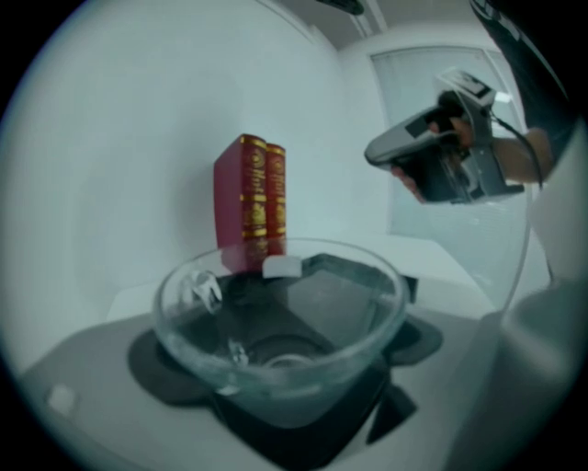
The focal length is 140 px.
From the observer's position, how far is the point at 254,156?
8.18 inches

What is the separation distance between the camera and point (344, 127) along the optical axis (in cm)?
80.7

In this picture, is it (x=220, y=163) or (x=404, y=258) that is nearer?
(x=220, y=163)

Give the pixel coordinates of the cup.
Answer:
(281, 322)

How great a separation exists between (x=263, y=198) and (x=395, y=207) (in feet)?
3.097

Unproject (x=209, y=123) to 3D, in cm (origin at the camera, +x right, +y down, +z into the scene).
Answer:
(-21.9, -28.7, 26.4)

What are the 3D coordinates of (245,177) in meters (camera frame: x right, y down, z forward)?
(-0.077, -0.092, 0.203)

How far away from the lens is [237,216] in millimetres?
221

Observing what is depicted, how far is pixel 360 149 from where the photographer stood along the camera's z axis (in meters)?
0.879

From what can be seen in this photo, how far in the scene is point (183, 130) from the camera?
225 mm

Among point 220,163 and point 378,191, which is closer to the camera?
point 220,163

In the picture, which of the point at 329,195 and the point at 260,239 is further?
the point at 329,195

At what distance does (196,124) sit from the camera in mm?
242

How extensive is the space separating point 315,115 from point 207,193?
64.8cm

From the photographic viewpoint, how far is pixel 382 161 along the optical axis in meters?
0.139

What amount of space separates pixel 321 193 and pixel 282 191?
43.9 centimetres

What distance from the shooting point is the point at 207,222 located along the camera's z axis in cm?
31.0

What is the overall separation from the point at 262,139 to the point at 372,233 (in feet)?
3.150
